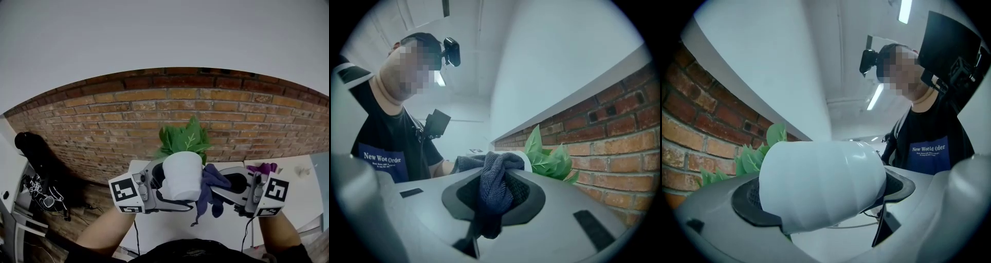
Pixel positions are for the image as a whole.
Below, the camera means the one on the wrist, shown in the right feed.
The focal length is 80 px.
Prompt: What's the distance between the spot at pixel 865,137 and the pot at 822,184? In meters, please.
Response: ~3.868 meters.

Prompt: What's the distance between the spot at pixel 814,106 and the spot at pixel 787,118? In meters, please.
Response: ~0.589 meters.

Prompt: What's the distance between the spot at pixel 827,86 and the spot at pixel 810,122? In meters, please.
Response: ~1.812 meters.

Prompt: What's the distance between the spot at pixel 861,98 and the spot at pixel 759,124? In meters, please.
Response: ~2.336 meters.

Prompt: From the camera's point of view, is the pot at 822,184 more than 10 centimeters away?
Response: No.

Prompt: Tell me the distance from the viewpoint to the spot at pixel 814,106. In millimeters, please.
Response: ~892 millimeters.

